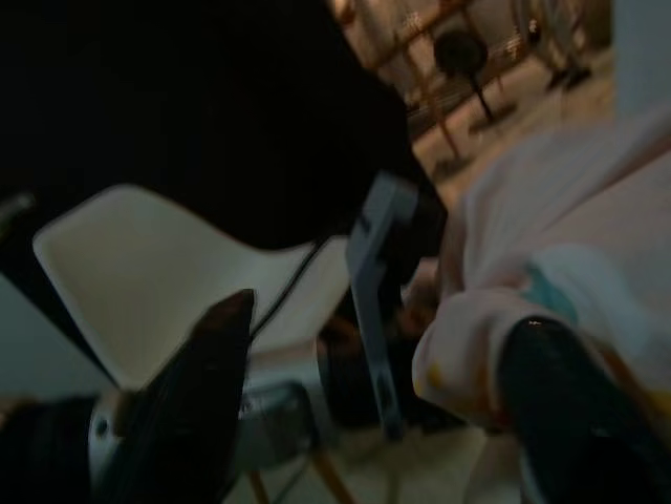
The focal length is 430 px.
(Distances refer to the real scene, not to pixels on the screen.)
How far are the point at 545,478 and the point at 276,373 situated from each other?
0.522 feet

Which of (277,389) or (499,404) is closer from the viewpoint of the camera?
(499,404)

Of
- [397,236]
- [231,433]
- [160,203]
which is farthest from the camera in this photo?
[160,203]

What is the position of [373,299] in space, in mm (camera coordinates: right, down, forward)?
(16, 24, 189)

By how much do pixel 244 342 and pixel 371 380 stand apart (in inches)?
4.74

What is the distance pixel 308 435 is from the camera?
0.214 metres

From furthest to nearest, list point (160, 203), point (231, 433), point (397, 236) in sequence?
point (160, 203) > point (397, 236) > point (231, 433)

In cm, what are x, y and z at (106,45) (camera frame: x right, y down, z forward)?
(-47.8, -41.0, 87.7)

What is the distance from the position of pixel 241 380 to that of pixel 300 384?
0.125 m

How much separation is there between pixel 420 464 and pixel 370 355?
2.605 feet

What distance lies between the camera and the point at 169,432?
0.062 m

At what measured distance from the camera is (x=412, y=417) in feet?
0.673

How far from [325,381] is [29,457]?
0.143 m

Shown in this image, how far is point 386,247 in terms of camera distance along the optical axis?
0.584ft

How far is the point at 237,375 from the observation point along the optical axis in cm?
8.9

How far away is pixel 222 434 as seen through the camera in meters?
0.081

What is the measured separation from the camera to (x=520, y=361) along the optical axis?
8.3 cm

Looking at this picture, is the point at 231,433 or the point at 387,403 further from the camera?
the point at 387,403

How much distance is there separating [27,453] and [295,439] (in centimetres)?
12.6

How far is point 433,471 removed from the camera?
85.2 centimetres

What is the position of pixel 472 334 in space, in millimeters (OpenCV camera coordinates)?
(32, 21, 99)

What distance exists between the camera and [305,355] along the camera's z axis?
0.218 metres

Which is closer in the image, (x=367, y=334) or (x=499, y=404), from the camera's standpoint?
(x=499, y=404)
